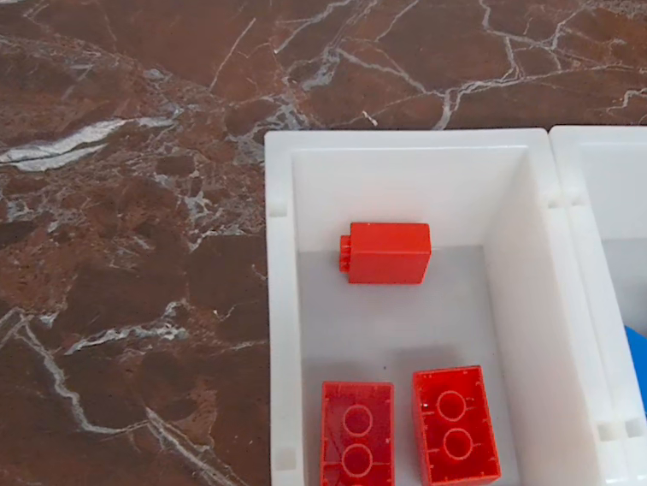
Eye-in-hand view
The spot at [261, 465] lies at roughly 0.257 m from the camera.
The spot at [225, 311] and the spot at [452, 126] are 0.169 m apart.
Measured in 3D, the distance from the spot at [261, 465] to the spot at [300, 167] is 0.125 m.
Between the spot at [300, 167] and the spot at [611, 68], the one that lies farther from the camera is the spot at [611, 68].
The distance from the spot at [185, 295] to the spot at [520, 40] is 0.262 m.
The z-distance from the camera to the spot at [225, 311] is 0.293 m.
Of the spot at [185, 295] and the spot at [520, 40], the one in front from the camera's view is the spot at [185, 295].
